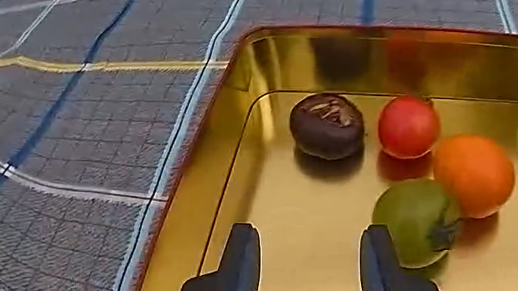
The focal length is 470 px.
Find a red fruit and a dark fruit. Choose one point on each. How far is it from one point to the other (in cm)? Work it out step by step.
Red fruit: at (410, 126), depth ≈ 22.0 cm
Dark fruit: at (324, 122), depth ≈ 23.1 cm
Gap in the image plane ≈ 4.0 cm
Depth gap = 23.1 − 22.0 = 1.1 cm
Straight-line distance = √(gap in the image plane² + depth gap²) = √(4.0² + 1.1²) = 4.1 cm
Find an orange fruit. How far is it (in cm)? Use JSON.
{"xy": [473, 167], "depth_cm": 19.2}
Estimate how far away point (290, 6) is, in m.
0.352
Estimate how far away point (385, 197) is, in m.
0.188
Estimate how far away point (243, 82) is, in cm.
24.3
